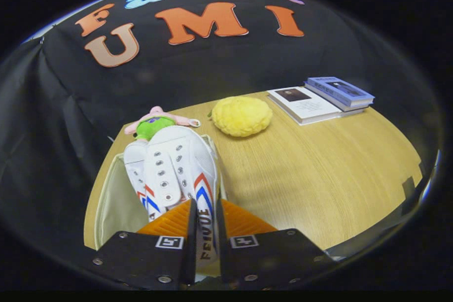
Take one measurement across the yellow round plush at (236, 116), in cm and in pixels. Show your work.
True size ≈ 17.2 cm
Edges: (211, 116), (271, 116)
Apparent size = 271 - 211 = 60 px
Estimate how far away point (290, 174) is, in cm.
32.4
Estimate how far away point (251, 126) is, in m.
0.397
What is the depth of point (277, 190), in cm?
30.1
